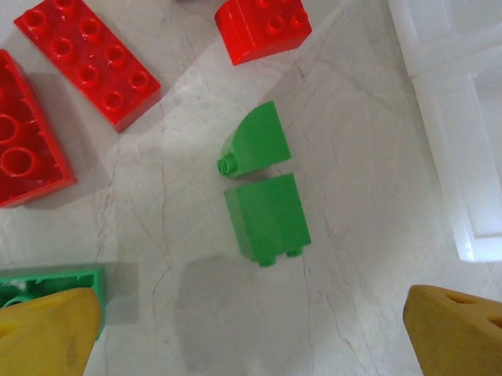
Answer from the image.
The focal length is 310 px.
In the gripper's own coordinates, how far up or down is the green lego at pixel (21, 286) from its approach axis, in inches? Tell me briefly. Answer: Go 1 inch down.
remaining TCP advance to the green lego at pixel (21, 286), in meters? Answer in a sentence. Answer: The gripper's remaining advance to be level with the green lego at pixel (21, 286) is 0.04 meters.
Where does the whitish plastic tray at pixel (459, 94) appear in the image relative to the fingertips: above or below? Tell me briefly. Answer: In the image, the whitish plastic tray at pixel (459, 94) is above the fingertips.
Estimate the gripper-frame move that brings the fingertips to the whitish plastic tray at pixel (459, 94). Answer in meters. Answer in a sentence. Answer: The gripper should go 0.12 meters to the right, 0.04 meters up and 0.11 meters forward.
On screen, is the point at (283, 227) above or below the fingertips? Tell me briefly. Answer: In the picture, the point at (283, 227) is above the fingertips.
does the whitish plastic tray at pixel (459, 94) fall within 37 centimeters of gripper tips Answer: yes
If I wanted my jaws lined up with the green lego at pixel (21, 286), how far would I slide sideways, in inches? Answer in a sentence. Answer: The horizontal offset in the image from the tool tip to the green lego at pixel (21, 286) is 4 inches to the left.
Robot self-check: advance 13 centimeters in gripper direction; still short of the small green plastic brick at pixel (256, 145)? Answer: no
